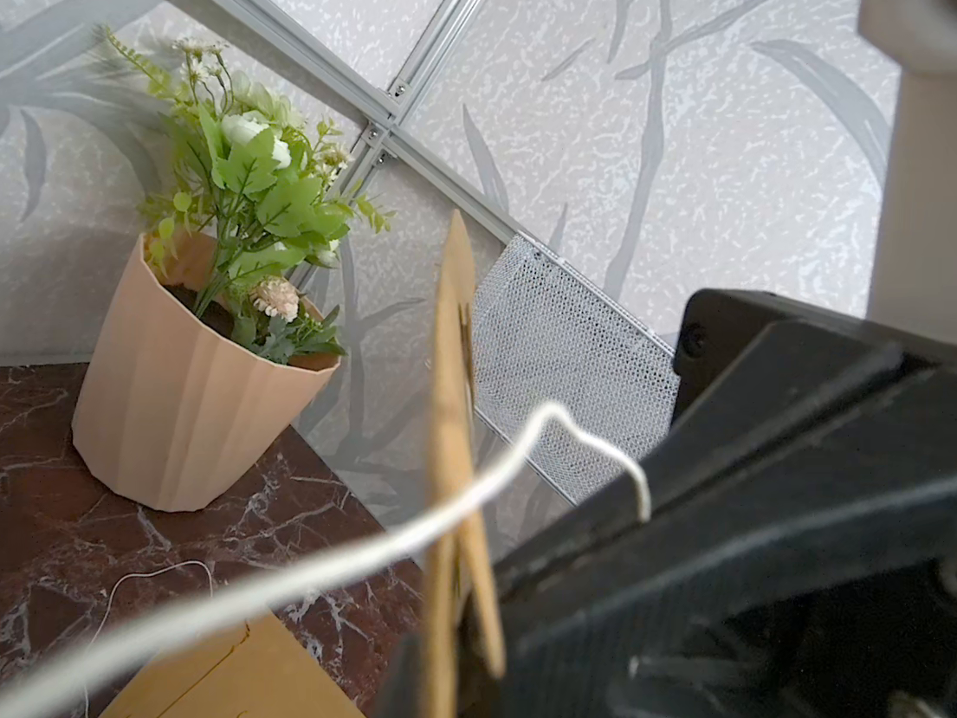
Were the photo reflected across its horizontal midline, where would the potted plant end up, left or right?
left

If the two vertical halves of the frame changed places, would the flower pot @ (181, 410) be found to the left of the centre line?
no

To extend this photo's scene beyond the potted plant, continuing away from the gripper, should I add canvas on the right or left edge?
left

